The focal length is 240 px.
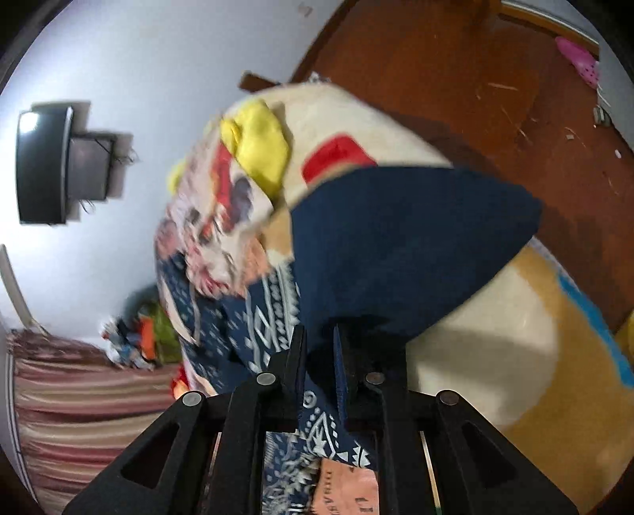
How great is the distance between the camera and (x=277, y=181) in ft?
1.065

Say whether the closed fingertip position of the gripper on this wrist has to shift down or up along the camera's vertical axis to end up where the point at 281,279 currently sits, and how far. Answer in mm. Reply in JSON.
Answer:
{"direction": "up", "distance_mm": 28}

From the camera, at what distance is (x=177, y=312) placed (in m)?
0.387

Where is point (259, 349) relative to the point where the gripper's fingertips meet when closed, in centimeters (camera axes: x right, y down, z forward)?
(-4.7, 2.6, 4.6)

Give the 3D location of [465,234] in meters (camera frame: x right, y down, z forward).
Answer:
(0.076, -0.017, 0.109)

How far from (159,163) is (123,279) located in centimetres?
96.8

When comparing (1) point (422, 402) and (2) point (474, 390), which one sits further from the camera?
(2) point (474, 390)

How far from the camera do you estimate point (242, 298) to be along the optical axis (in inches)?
8.82

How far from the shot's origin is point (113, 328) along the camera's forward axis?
1355 mm

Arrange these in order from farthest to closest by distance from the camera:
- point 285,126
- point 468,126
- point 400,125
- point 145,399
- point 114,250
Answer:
point 145,399 → point 114,250 → point 468,126 → point 285,126 → point 400,125

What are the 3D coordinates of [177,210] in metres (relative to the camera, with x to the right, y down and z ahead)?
(-0.439, -0.176, 0.645)

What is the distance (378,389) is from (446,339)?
0.063m

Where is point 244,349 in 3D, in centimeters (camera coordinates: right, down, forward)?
(-7.8, 8.4, 23.4)

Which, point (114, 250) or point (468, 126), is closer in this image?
point (468, 126)

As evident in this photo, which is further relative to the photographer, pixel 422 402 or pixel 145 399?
pixel 145 399

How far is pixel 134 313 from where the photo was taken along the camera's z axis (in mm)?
1445

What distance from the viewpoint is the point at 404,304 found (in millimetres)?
117

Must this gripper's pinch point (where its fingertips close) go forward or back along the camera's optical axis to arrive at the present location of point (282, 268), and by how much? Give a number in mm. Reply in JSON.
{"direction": "forward", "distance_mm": 43}

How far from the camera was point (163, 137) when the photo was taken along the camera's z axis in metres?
1.026

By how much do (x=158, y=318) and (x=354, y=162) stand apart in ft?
6.252

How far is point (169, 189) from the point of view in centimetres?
125.5

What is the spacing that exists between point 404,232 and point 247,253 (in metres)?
0.154

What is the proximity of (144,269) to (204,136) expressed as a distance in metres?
1.499

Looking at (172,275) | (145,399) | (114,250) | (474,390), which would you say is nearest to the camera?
(474,390)

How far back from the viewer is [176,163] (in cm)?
118.7

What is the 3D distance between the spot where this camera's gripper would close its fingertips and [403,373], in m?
0.049

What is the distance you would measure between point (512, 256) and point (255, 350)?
0.606 feet
